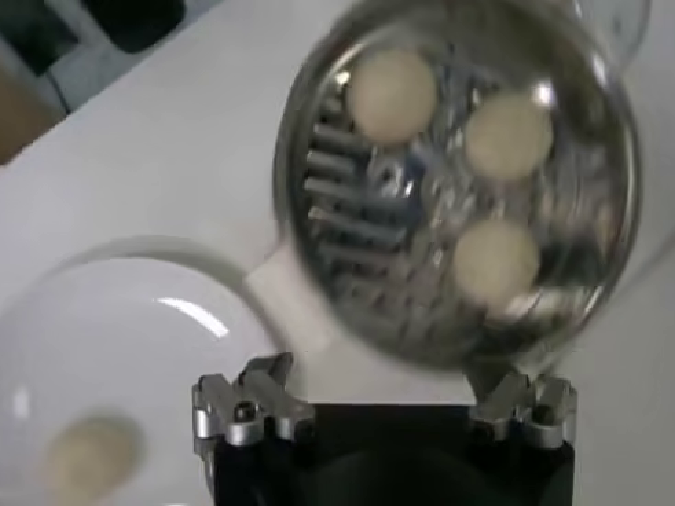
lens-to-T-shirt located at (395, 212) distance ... Not found
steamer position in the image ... (312, 125)
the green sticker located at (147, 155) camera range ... Not in view
